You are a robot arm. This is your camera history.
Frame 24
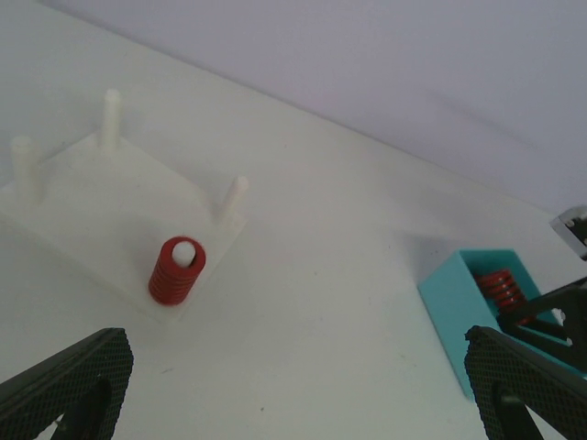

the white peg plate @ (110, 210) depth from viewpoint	28.6 centimetres.
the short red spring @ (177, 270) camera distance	22.6 centimetres.
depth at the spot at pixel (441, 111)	51.9 centimetres.
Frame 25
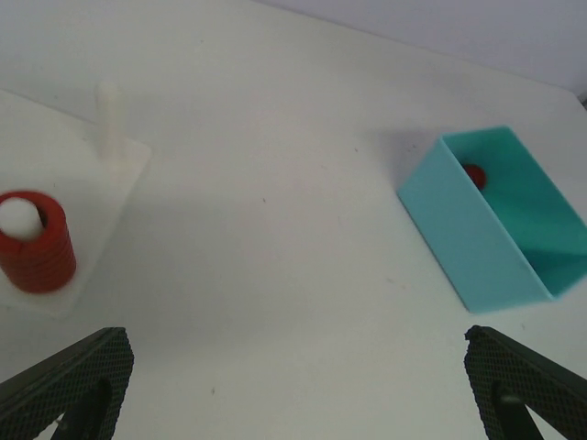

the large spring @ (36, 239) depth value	14.4 centimetres.
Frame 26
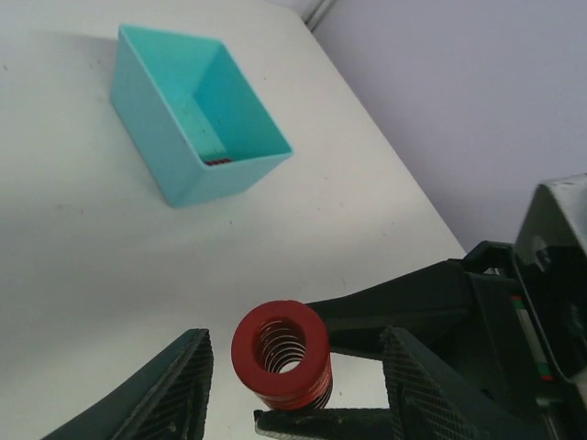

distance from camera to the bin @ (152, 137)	29.0 centimetres.
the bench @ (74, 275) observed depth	23.6 centimetres.
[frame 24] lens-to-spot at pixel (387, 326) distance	35.5 centimetres.
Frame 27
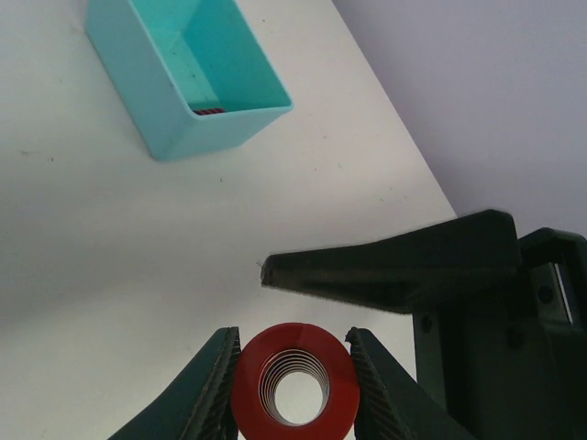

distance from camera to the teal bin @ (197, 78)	33.4 centimetres.
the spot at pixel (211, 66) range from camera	33.1 centimetres.
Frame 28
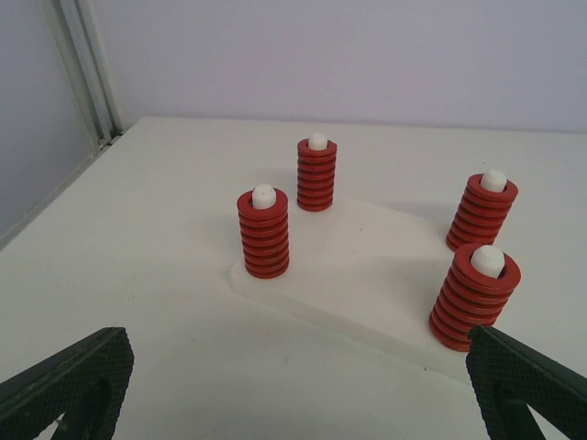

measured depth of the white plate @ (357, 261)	24.5 centimetres.
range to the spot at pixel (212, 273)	25.2 centimetres.
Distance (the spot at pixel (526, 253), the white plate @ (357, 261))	13.5 centimetres.
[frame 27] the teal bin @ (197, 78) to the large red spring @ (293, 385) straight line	28.2 centimetres.
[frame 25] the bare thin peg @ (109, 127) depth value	21.9 centimetres.
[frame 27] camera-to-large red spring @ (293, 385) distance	27.6 centimetres.
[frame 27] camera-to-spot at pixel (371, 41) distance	65.5 centimetres.
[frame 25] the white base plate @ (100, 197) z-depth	21.9 centimetres.
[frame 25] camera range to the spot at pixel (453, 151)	30.7 centimetres.
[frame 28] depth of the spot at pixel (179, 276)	24.9 centimetres.
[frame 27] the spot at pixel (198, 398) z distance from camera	6.1 centimetres.
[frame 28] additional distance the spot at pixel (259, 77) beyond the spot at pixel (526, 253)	17.0 centimetres.
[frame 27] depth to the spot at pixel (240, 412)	7.8 centimetres.
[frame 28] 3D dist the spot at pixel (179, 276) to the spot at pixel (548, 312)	24.4 centimetres.
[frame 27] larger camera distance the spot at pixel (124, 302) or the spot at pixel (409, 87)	The spot at pixel (409, 87).
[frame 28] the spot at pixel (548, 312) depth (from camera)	22.7 centimetres.
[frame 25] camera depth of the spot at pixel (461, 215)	27.9 centimetres.
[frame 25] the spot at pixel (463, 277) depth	29.1 centimetres.
